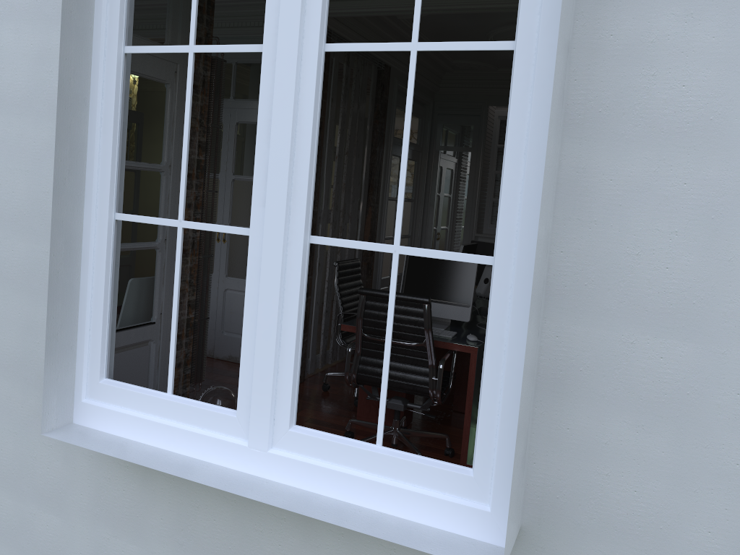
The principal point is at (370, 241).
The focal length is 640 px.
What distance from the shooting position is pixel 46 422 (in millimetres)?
2089

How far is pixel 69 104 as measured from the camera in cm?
204

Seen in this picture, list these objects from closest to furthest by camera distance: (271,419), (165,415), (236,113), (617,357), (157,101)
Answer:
(617,357) < (271,419) < (165,415) < (157,101) < (236,113)

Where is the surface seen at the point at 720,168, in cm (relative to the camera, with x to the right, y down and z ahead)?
(84, -18, 153)

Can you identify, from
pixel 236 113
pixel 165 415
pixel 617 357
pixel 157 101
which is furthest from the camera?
pixel 236 113

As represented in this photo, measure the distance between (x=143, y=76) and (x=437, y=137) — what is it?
15.0 feet

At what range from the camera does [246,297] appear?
75.5 inches

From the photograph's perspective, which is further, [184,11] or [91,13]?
[184,11]

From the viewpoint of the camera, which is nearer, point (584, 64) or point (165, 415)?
point (584, 64)

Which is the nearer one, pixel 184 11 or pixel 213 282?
pixel 184 11

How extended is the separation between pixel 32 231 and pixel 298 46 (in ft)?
4.40

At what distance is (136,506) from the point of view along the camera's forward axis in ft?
7.45

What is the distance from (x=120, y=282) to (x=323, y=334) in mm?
2393

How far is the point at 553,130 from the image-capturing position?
1496 millimetres

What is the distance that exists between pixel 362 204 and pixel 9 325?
3.79m

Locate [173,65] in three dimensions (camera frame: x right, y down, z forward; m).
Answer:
(-1.09, -0.98, 3.54)

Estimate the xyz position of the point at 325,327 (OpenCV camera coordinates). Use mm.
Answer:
(-384, 743, 5527)

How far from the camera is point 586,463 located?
5.49 ft

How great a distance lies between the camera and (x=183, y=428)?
6.60 ft

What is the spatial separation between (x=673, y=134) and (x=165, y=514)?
2.00m

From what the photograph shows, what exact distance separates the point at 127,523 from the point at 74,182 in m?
1.22

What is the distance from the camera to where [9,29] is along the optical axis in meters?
2.43

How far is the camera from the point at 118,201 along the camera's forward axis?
2.15 m
